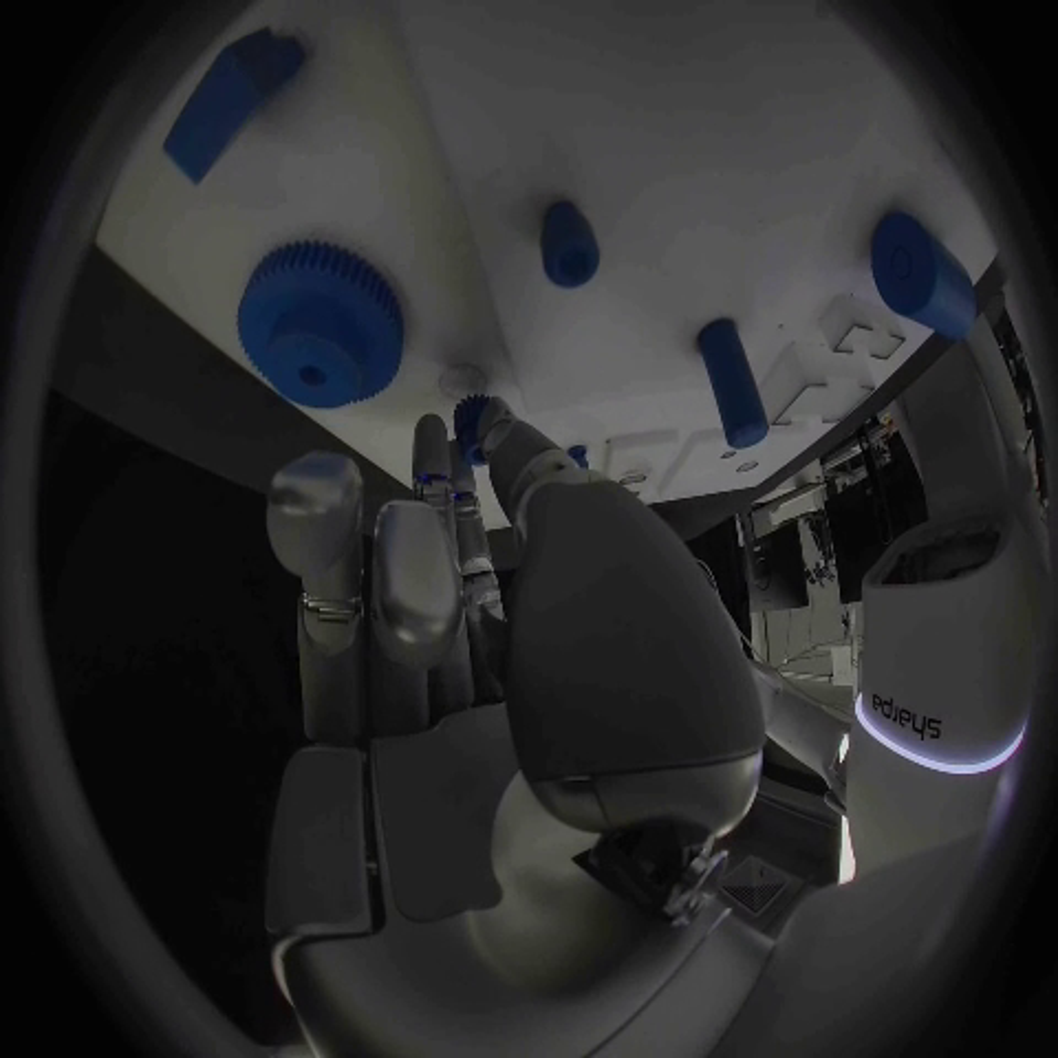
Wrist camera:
the cylinder at [732, 380] maximum length:
39 millimeters
